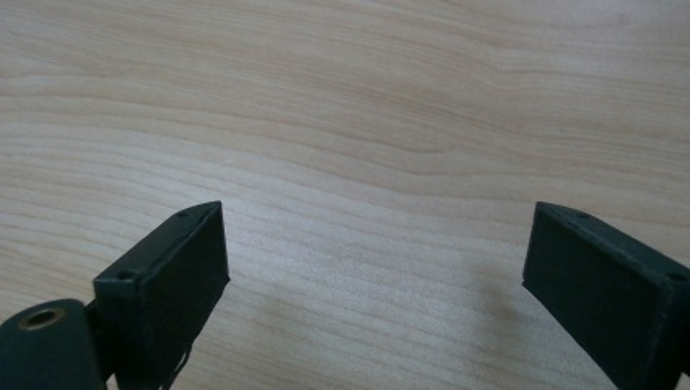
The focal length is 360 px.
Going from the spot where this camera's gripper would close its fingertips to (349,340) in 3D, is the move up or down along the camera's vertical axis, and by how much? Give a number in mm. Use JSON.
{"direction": "down", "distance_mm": 39}

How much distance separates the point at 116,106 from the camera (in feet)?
0.537

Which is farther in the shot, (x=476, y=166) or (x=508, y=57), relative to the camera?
(x=508, y=57)

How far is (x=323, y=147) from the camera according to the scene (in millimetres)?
144

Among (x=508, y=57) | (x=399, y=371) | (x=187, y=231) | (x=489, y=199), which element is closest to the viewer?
(x=187, y=231)

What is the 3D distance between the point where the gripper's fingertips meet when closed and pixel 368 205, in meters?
0.019

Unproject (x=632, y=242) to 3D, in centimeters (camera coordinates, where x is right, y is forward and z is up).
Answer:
(5.6, 6.9, -0.9)

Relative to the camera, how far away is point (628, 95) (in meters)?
0.143

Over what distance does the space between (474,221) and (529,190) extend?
0.025 metres

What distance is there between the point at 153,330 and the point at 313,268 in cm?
6.5

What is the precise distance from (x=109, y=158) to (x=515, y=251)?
0.542 ft

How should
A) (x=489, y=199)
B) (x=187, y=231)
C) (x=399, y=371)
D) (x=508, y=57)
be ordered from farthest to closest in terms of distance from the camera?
(x=508, y=57)
(x=489, y=199)
(x=399, y=371)
(x=187, y=231)

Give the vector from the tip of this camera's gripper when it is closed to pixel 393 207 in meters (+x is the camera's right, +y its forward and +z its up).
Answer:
(0.009, 0.017, 0.002)

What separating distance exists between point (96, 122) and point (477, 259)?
0.172 m

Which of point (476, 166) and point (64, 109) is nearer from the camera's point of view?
point (476, 166)

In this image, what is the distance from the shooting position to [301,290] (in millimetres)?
119

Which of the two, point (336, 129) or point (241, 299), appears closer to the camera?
point (241, 299)

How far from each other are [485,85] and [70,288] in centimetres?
18.1

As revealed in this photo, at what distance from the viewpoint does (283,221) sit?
131 mm

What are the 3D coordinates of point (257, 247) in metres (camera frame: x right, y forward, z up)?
(-0.031, 0.127, -0.019)

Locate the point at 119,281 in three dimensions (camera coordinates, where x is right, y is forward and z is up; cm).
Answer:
(-3.7, 5.7, -1.4)

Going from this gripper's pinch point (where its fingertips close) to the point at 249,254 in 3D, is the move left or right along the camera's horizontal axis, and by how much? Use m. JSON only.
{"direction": "left", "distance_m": 0.043}

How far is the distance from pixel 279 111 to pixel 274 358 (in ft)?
0.323

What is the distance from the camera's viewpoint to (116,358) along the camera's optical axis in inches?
2.37

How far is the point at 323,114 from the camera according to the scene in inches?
5.97

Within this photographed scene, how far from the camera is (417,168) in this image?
0.136 meters

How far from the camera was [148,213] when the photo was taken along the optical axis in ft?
0.450
